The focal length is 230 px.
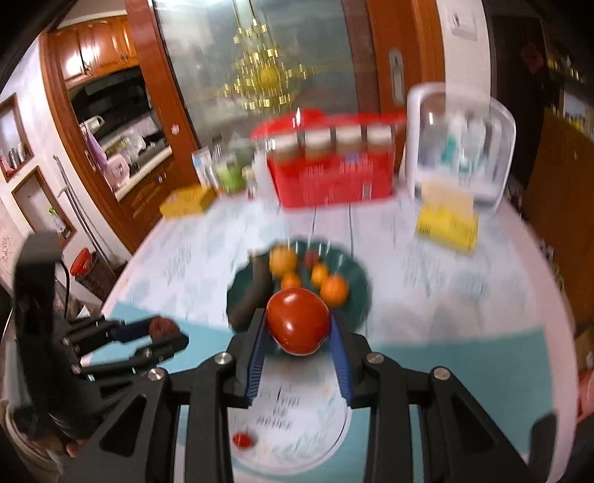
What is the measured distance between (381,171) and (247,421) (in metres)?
0.54

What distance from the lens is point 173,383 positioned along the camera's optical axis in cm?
6.6

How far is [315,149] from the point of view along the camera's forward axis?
0.43m

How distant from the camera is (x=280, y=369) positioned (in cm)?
31.0

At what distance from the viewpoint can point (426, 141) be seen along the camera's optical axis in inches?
15.22

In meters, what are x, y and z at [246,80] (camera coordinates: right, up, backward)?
(-0.150, 0.509, -0.501)

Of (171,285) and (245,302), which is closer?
(245,302)

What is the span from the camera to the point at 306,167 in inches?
17.94

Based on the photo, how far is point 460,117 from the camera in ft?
1.18

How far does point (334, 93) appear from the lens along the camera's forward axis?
0.52 m

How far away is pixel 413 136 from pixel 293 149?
0.26 metres

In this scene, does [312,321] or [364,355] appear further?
[312,321]

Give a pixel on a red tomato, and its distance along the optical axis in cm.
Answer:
(298, 320), 10.9 cm

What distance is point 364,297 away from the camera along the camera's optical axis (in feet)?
1.11

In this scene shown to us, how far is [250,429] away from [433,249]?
1.501 feet

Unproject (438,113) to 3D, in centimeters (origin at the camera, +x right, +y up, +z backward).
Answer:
(32.1, 32.6, -36.9)

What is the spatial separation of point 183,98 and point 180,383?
0.81 metres

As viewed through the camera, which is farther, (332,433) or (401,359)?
(401,359)
